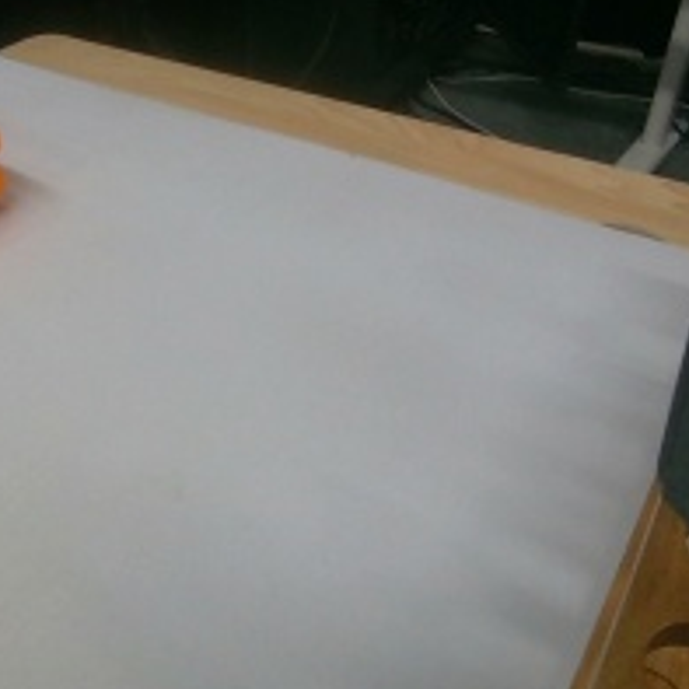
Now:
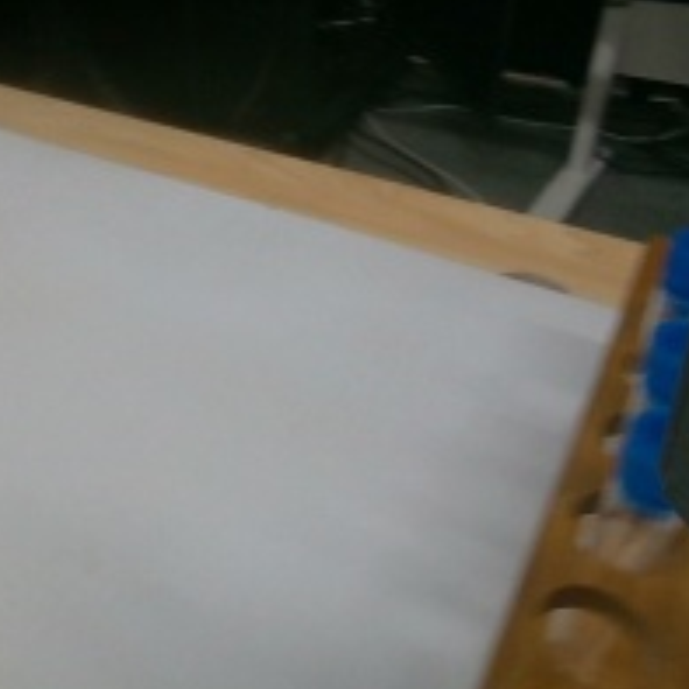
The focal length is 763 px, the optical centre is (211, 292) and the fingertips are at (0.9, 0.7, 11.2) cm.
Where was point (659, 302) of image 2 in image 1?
out of view
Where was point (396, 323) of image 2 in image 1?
[487, 269]
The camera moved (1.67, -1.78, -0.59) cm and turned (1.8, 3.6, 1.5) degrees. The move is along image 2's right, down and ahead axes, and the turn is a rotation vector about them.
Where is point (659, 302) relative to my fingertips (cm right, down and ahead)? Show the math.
In image 1: out of view, so can't triangulate
Depth ≈ 20.4 cm
Right of the camera = (x − centre x) × depth / focal length = (659 − 211) × 20.4 / 763 = 12.0 cm
Down from the camera = (y − centre y) × depth / focal length = (302 − 292) × 20.4 / 763 = 0.3 cm
From the fingertips = (right, down, depth) − fingertips = (12.0, 0.3, 20.4) − (0.9, 0.7, 11.2) = (11.1, -0.4, 9.2) cm
Between the fingers? no
